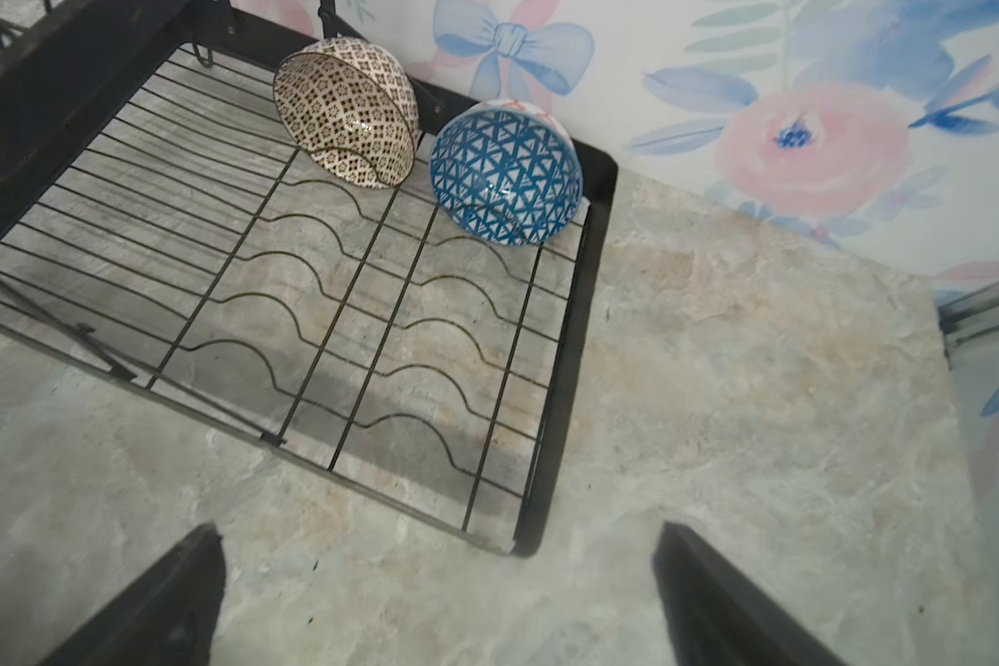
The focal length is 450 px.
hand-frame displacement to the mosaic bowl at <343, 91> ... 7.7 centimeters to the left, then 5.6 centimeters up, then 34.7 centimeters forward
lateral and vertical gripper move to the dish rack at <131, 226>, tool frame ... 23.9 centimeters to the left, then 3.1 centimeters down
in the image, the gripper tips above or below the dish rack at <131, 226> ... below
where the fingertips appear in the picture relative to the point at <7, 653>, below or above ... above
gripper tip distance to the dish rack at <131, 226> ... 37.1 centimeters
